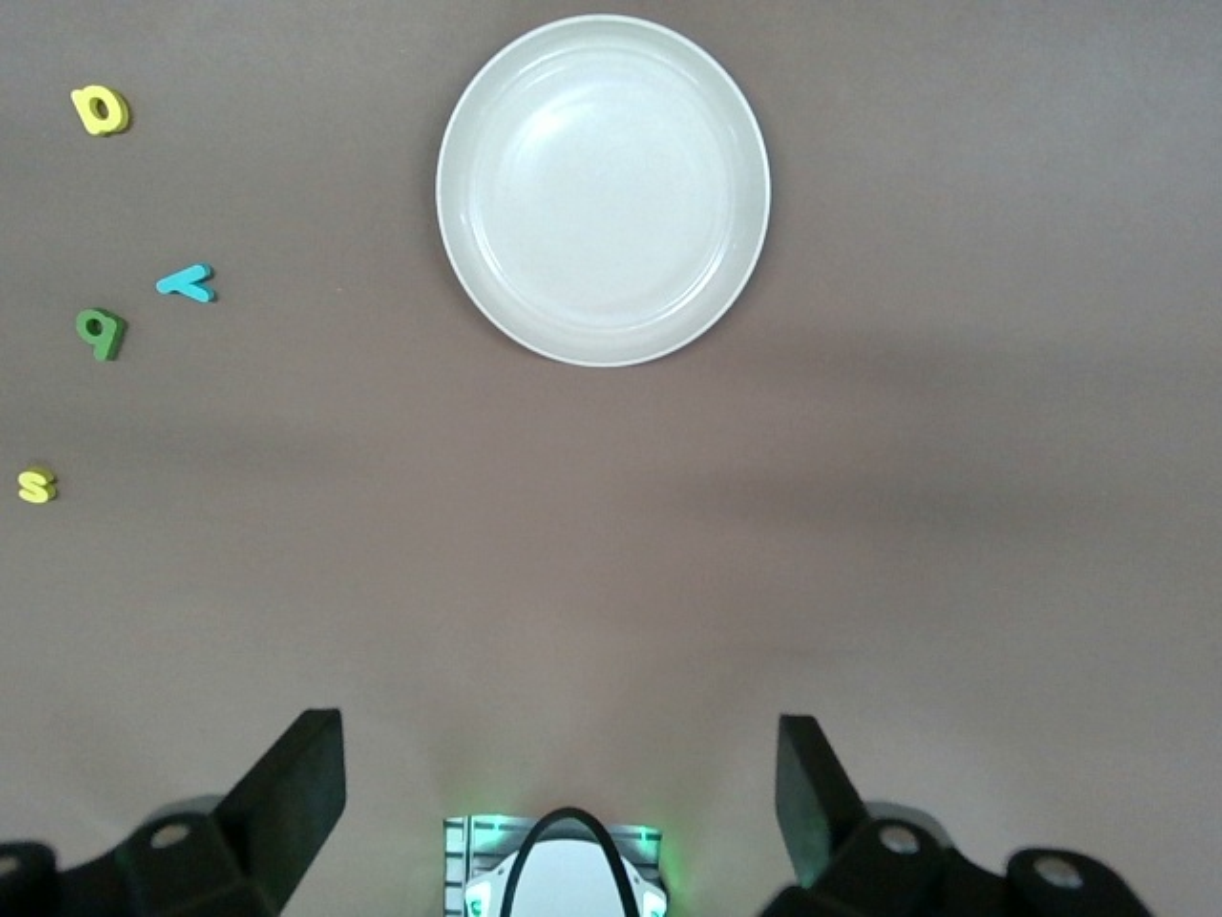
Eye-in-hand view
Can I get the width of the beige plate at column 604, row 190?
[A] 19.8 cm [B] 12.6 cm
A

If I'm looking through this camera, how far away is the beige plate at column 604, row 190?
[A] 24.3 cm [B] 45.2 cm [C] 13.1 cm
B

